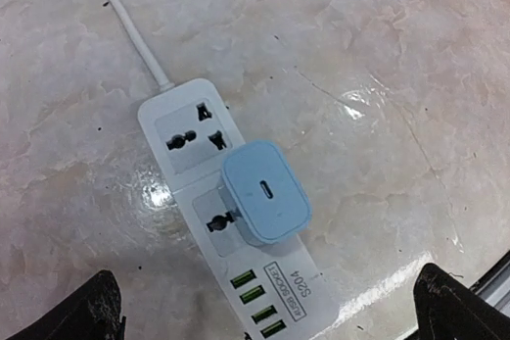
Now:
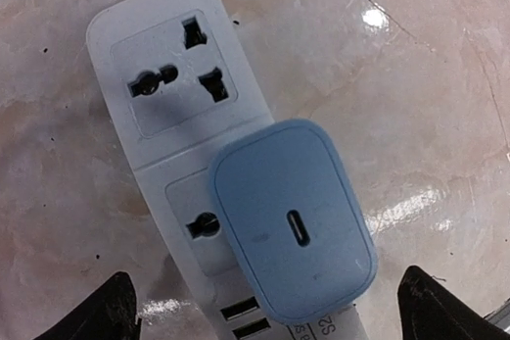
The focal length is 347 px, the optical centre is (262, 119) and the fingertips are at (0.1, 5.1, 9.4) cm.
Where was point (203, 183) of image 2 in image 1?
[215, 197]
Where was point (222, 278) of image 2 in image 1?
[231, 258]
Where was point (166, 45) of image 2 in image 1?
[188, 119]
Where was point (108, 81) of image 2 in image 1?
[153, 141]
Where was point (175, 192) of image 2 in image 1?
[198, 203]
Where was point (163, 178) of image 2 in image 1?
[190, 195]
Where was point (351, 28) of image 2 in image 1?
[302, 104]
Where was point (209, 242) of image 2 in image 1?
[221, 234]
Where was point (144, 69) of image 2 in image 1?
[175, 133]
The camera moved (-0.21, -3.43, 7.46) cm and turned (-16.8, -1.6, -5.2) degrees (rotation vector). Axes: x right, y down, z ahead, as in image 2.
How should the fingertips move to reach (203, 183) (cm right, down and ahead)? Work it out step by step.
Match in image 1: (215, 197)
Lens distortion: small
Without the rotation = (215, 197) rotated by (16.8, 1.6, 5.2) degrees = (224, 90)
Parallax in y = 90 - 183 = -93 px
Pixels from centre = 90 - 119 = -29 px
Depth = (focal length * move down - pixels from centre * move ahead) / parallax = (347 * (-3.43) - (-29) * 7.46) / (-93) = (-1190.21 - (-216.34)) / (-93) = -973.87 / (-93) = 10.5 cm
Right of the camera = (x - centre x) * depth / focal length = (203 - 262) * 10.5 / 347 = -1.8 cm
Down from the camera = (y - centre y) * depth / focal length = (183 - 119) * 10.5 / 347 = 1.9 cm
From the fingertips = (right, down, depth) - fingertips = (-1.8, 1.9, 10.5) - (0.1, 5.1, 9.4) = (-1.9, -3.2, 1.1) cm
Would closing now pinch that exact spot? no
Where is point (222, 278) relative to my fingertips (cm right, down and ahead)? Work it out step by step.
Match in image 1: (231, 258)
Lens distortion: large, but it mostly cancels out here
Without the rotation = (231, 258) rotated by (16.8, 1.6, 5.2) degrees = (235, 147)
Parallax in y = 147 - 278 = -131 px
Pixels from centre = 147 - 119 = 28 px
Depth = (focal length * move down - pixels from centre * move ahead) / parallax = (347 * (-3.43) - 28 * 7.46) / (-131) = (-1190.21 - 208.88) / (-131) = -1399.09 / (-131) = 10.7 cm
Right of the camera ≈ -1.3 cm
Down from the camera ≈ 5.3 cm
From the fingertips = (right, down, depth) - fingertips = (-1.3, 5.3, 10.7) - (0.1, 5.1, 9.4) = (-1.4, 0.2, 1.3) cm
Would closing now pinch that exact spot? maybe
